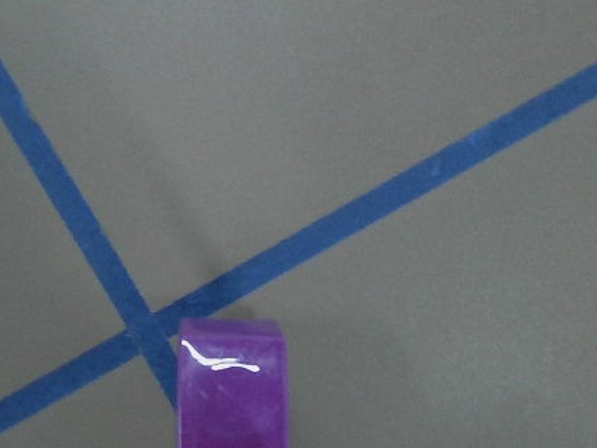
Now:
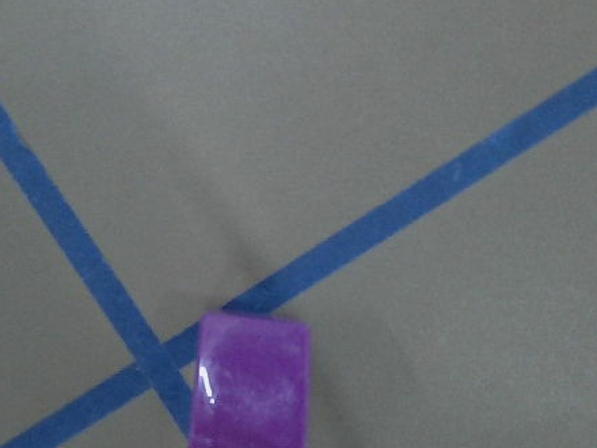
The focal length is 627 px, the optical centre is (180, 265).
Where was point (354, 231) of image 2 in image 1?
[338, 217]
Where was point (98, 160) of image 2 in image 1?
[101, 138]
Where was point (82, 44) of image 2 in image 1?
[92, 26]
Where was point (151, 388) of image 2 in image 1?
[140, 355]
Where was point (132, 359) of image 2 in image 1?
[123, 326]
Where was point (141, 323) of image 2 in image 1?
[134, 293]
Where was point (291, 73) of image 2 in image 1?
[287, 66]
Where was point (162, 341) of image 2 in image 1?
[152, 311]
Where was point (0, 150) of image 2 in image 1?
[9, 122]
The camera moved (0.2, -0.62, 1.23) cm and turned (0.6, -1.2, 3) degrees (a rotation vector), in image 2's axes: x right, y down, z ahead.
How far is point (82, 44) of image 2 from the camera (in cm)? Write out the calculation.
In image 1: (92, 26)
Lens distortion: small
Corrected for the turn = (92, 26) rotated by (-0.6, 1.2, -3) degrees = (94, 39)
Parallax in x = 94 - 82 = 12 px
Pixels from centre = 94 - 180 = -86 px
Depth = (focal length × move right - pixels from centre × move ahead) / parallax = (627 × 0.2 - (-86) × 1.23) / 12 = (125.4 - (-105.78)) / 12 = 231.18 / 12 = 19.3 cm
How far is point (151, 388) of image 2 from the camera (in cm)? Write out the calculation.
In image 1: (140, 355)
Lens distortion: small
Corrected for the turn = (140, 355) rotated by (-0.6, 1.2, -3) degrees = (158, 363)
Parallax in y = 363 - 388 = -25 px
Pixels from centre = 363 - 265 = 98 px
Depth = (focal length × move down - pixels from centre × move ahead) / parallax = (627 × (-0.62) - 98 × 1.23) / (-25) = (-388.74 - 120.54) / (-25) = -509.28 / (-25) = 20.4 cm
